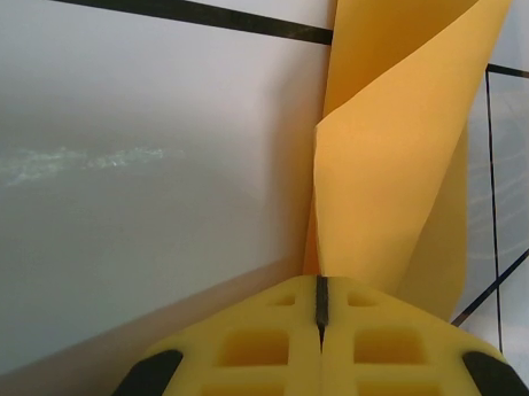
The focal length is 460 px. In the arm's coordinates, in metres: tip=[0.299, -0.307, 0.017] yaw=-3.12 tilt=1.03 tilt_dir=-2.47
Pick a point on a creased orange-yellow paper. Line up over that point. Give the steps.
Creased orange-yellow paper: at (415, 235)
Going straight down, the gripper lands at: (286, 292)
Error right in the picture ≈ 0.038 m
Error up in the picture ≈ 0.009 m
Picture right, in the arm's axes = (cos(yaw), sin(yaw)) = (cos(-3.12), sin(-3.12)) = (-1.000, -0.022)
Picture up, in the arm's axes = (-sin(yaw), cos(yaw)) = (0.022, -1.000)
Move = error right × picture right + error up × picture up = 0.038 × (-1.000, -0.022) + 0.009 × (0.022, -1.000) = (-0.038, -0.010) m
New position = tip + move = (0.299, -0.307) + (-0.038, -0.010) = (0.261, -0.317) m
Length of the move = √((-0.038)² + (-0.010)²) = 0.039 m
Lined up before moving (within 0.02 m)? 0.039 ≥ 0.02, so no
